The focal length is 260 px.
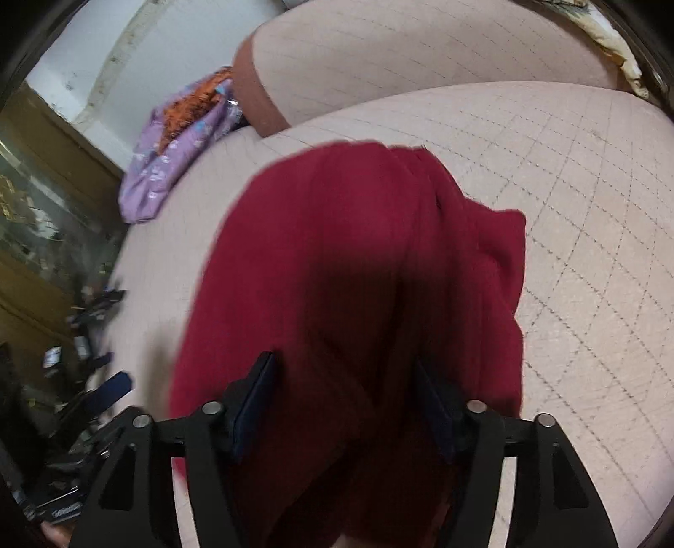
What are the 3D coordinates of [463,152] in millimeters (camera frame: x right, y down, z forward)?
(106, -117, 185)

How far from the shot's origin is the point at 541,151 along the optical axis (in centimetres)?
15.1

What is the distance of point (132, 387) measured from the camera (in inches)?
6.31

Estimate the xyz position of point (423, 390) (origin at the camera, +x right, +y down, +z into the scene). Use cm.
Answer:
(3.1, 3.9, 8.9)

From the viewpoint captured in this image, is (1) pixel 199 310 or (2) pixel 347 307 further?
(1) pixel 199 310

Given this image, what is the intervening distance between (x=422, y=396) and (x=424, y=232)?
75mm

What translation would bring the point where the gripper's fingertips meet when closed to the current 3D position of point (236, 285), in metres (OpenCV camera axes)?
(-0.061, -0.037, 0.011)

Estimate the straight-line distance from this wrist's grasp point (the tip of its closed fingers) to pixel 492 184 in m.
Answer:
0.164

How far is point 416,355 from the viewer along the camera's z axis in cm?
10.2

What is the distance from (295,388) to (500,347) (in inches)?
3.67

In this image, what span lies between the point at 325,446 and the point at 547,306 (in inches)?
5.45

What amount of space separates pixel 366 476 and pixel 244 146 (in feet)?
1.698

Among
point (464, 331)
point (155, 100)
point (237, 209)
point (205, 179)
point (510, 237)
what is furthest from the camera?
point (155, 100)

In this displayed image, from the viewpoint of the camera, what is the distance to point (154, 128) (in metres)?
0.520

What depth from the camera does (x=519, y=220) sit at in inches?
5.16

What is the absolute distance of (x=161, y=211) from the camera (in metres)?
0.455

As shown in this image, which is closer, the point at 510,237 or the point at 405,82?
the point at 510,237

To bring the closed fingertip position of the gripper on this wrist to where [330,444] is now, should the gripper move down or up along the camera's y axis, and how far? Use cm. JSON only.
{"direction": "down", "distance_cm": 2.5}

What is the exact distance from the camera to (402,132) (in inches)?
9.09

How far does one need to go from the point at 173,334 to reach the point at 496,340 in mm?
306

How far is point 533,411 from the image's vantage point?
97 mm

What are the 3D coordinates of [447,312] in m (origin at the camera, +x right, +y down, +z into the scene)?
(0.046, 0.011, 0.107)

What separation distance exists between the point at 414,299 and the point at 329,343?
4.1 centimetres

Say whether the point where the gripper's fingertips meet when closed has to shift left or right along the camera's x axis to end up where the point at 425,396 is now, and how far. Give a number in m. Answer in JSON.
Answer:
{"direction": "right", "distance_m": 0.030}

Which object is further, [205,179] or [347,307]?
[205,179]

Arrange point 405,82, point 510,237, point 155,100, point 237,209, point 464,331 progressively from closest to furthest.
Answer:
1. point 464,331
2. point 510,237
3. point 237,209
4. point 405,82
5. point 155,100

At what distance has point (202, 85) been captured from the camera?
1.581ft
